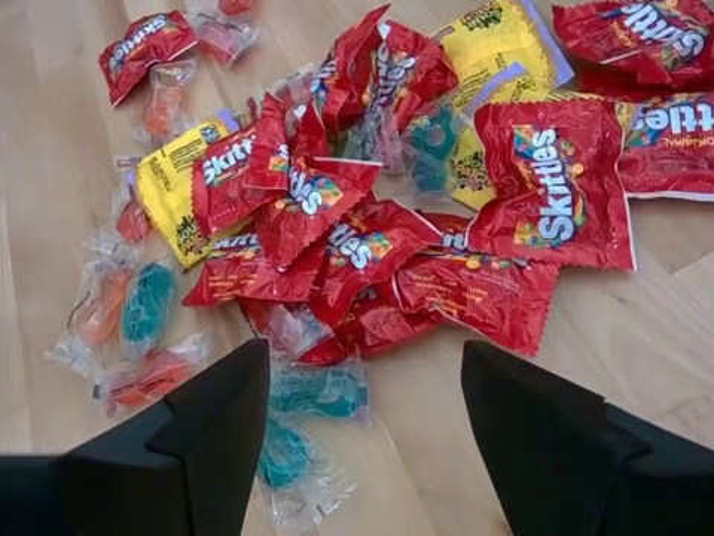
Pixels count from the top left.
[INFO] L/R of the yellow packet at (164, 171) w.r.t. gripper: Left
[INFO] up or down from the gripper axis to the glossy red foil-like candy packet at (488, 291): Down
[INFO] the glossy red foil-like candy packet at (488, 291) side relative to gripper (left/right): Right
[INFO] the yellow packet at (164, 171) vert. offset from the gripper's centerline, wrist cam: Up by 0.010 meters
